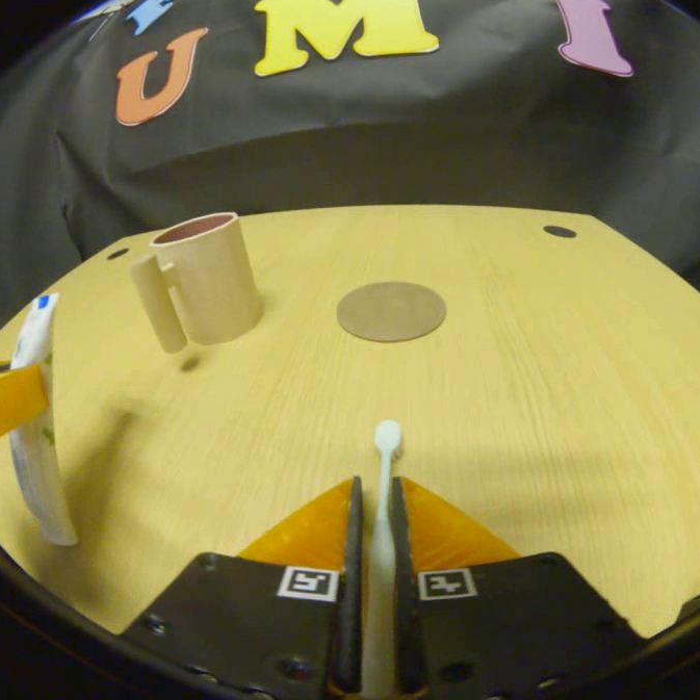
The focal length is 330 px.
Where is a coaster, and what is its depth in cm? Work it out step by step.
Position in the image: (393, 311)
Endpoints: (337, 312), (445, 312)
Size in the image = 445 - 337 = 108 px
Physical size ≈ 8.9 cm
Depth = focal length × physical size / size in the image = 330 × 8.9 / 108 = 27.2 cm
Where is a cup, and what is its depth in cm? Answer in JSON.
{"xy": [195, 282], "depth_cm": 20.4}
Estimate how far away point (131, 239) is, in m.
0.579
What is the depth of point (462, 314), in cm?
26.5
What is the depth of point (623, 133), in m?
0.366
